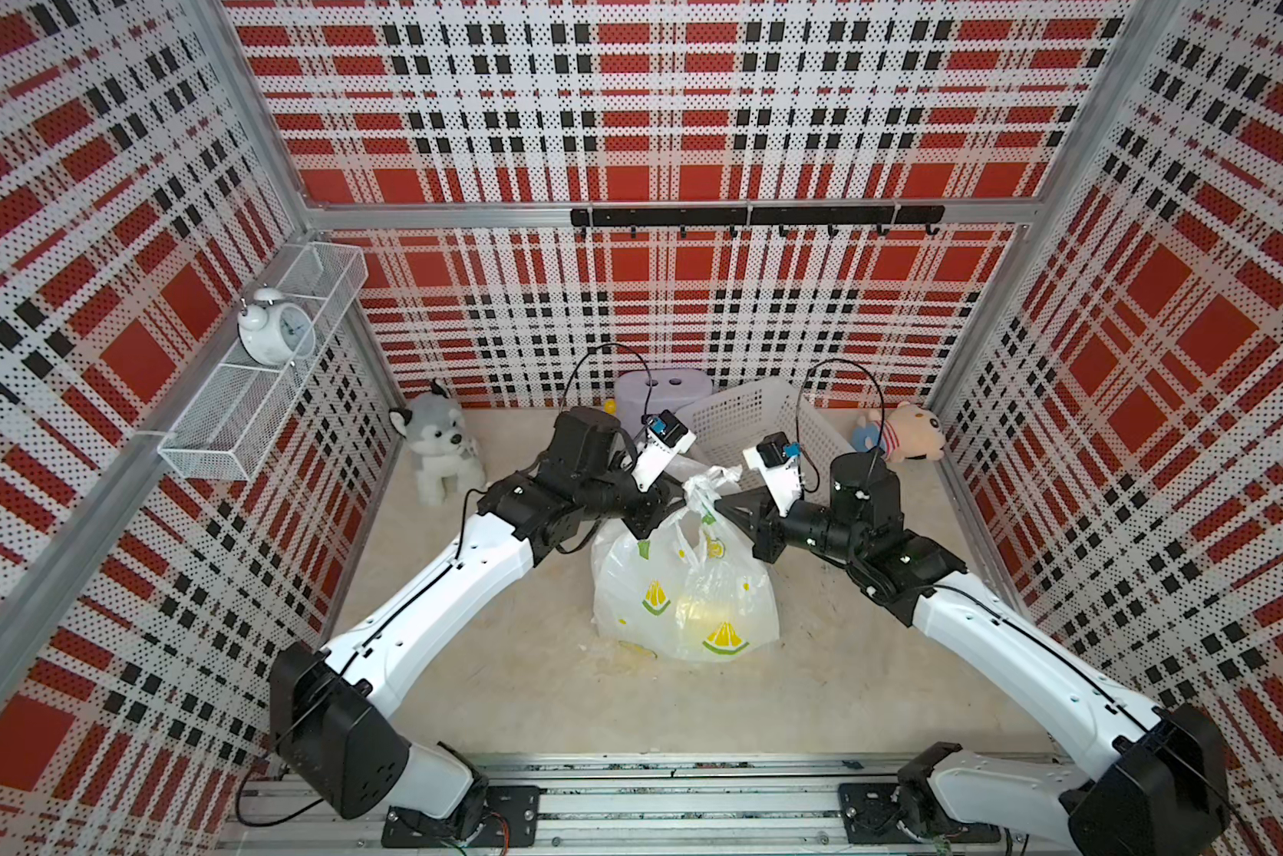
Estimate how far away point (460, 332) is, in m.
1.124
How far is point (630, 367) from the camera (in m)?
1.210
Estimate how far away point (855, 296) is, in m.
1.075
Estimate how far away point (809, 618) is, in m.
0.931
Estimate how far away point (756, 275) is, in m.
1.037
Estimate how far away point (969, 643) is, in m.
0.507
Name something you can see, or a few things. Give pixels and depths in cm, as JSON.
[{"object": "grey husky plush toy", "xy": [448, 457], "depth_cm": 101.4}]
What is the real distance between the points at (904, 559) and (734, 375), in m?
0.741
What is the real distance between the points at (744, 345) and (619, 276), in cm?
30.6
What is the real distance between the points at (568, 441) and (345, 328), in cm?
72.4
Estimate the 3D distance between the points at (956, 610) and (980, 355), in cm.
79.6
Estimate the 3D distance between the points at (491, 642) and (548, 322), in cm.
60.6
